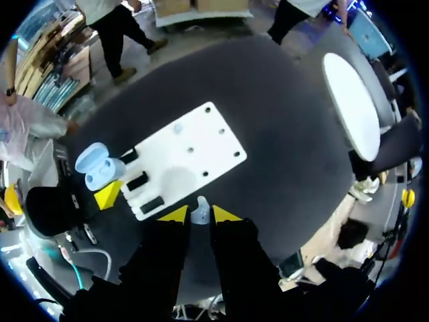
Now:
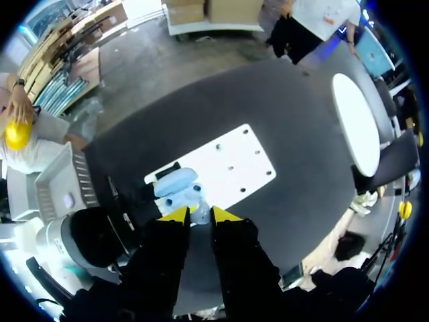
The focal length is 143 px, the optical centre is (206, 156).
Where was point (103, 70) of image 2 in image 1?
[93, 68]
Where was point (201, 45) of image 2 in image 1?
[189, 35]
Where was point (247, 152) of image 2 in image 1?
[210, 131]
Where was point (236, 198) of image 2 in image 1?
[199, 183]
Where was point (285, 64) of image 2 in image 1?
[262, 40]
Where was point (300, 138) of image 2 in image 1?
[279, 115]
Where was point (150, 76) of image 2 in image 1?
[138, 69]
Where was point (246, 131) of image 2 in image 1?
[208, 109]
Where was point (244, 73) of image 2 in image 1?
[213, 52]
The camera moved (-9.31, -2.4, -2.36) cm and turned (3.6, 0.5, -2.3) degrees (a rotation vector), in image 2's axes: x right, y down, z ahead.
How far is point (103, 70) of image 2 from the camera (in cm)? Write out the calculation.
In image 1: (93, 68)
Lens distortion: too large to triangulate
Depth by eye: about 121.2 cm
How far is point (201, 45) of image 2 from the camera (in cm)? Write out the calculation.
In image 1: (189, 35)
Lens distortion: too large to triangulate
Depth by eye: about 127.4 cm
